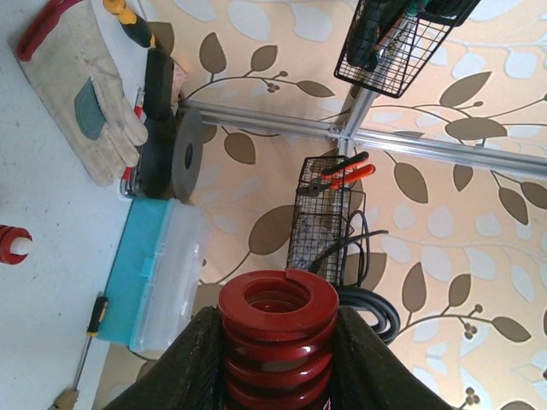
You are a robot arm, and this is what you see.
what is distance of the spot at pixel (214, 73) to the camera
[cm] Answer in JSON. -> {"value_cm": 72}
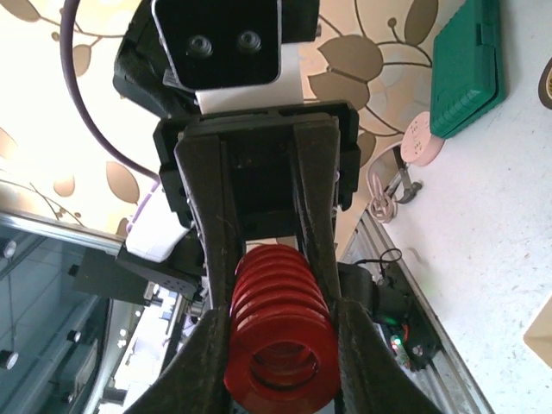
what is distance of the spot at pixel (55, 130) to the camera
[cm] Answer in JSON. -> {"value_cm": 70}
